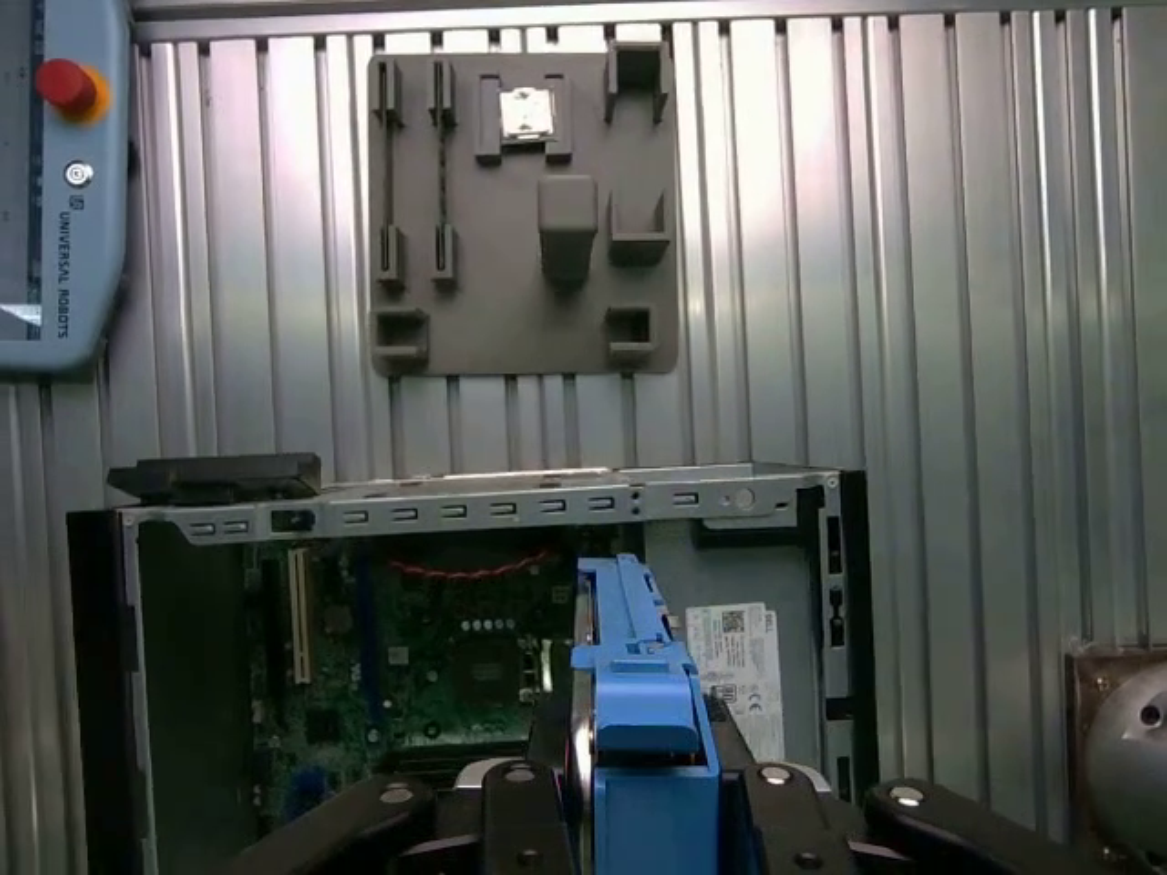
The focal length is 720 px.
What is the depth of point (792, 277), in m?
0.502
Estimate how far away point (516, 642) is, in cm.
47.7
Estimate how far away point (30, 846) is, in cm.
49.1
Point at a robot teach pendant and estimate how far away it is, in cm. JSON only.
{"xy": [64, 221], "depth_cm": 45.2}
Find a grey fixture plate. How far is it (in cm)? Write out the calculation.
Pixel: (493, 276)
Edge pixels: (522, 53), (522, 374)
Span in the image = 374 - 53 = 321 px
True span ≈ 21.8 cm
Depth = focal length · true span / span in the image = 720 · 21.8 / 321 = 48.9 cm
